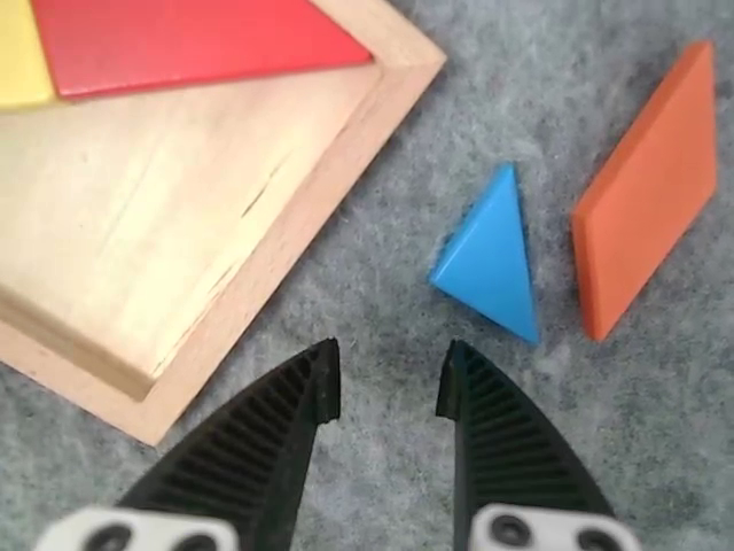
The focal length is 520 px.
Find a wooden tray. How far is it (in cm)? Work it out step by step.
Pixel: (158, 212)
Edge pixels: (88, 102), (297, 259)
Span in pixels = sqrt((297 - 88)**2 + (259 - 102)**2) = 261 px
True span ~ 5.9 cm
Distance from the camera = focal length * true span / span in pixels = 520 * 5.9 / 261 = 11.8 cm
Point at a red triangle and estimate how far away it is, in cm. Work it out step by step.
Pixel: (108, 46)
Edge pixels: (45, 48), (365, 48)
Span in pixels = 365 - 45 = 320 px
True span ~ 6.8 cm
Distance from the camera = focal length * true span / span in pixels = 520 * 6.8 / 320 = 11.1 cm
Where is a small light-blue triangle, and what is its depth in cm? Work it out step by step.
Pixel: (483, 270)
Edge pixels: (435, 266), (526, 253)
Span in pixels = sqrt((526 - 435)**2 + (266 - 253)**2) = 92 px
True span ~ 2.3 cm
Distance from the camera = focal length * true span / span in pixels = 520 * 2.3 / 92 = 13.0 cm
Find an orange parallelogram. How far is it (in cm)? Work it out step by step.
Pixel: (656, 183)
Edge pixels: (607, 159), (693, 220)
Span in pixels = sqrt((693 - 607)**2 + (220 - 159)**2) = 105 px
True span ~ 2.6 cm
Distance from the camera = focal length * true span / span in pixels = 520 * 2.6 / 105 = 12.9 cm
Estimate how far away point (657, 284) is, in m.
0.14
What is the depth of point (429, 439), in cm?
14.9
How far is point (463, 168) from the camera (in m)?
0.13
